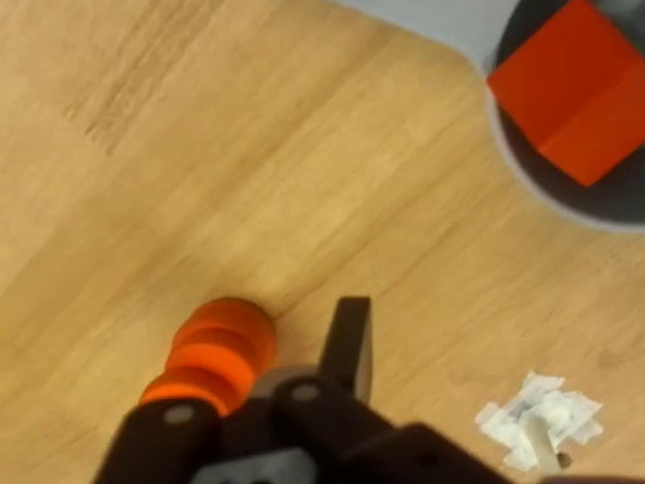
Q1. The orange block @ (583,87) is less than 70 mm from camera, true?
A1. nope

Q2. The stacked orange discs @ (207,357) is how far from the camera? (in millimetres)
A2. ~270 mm

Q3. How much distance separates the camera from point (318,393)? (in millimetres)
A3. ~116 mm

